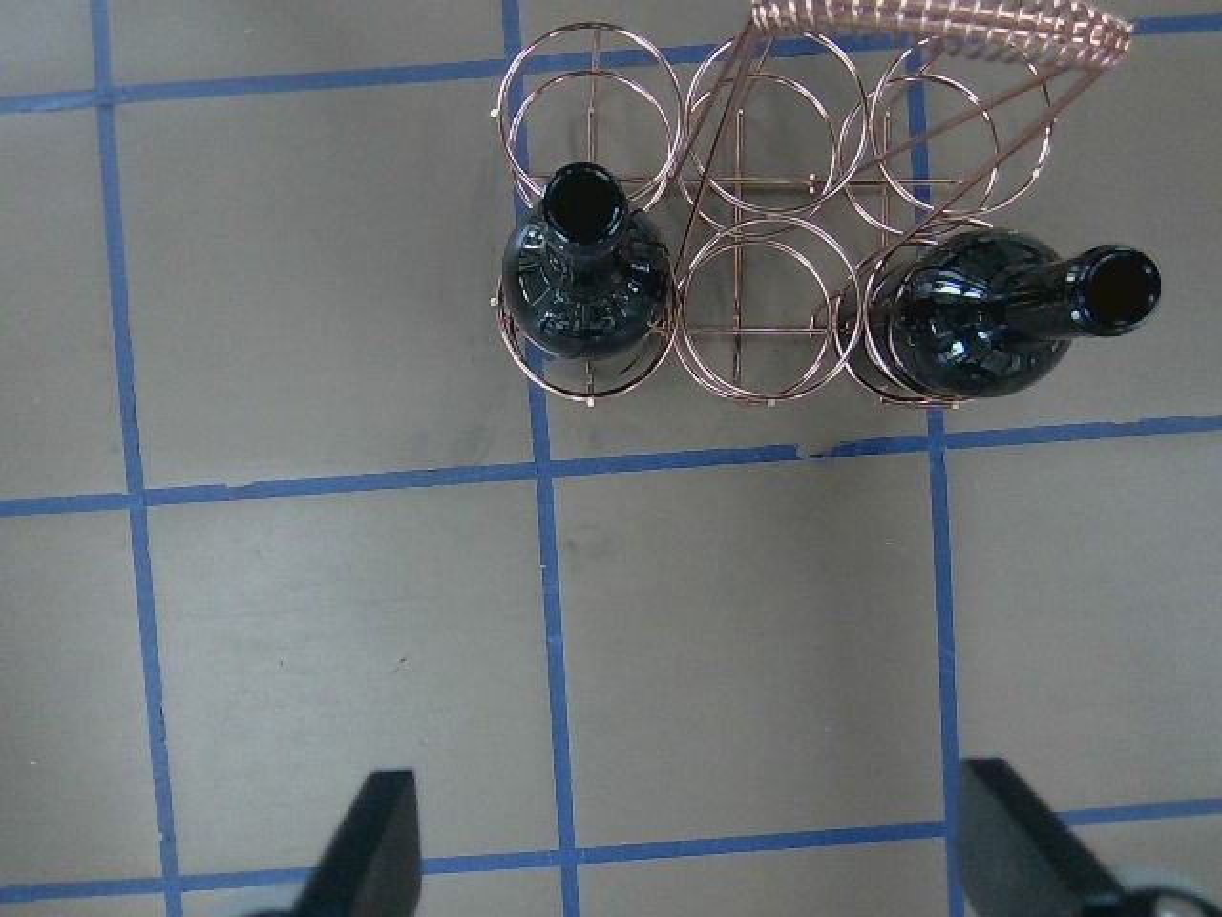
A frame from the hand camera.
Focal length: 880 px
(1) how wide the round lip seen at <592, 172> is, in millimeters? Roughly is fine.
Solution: Roughly 25 millimeters.
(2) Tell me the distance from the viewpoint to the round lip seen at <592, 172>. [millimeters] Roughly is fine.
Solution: Roughly 273 millimeters.
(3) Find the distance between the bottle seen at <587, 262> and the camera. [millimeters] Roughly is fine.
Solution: Roughly 299 millimeters.
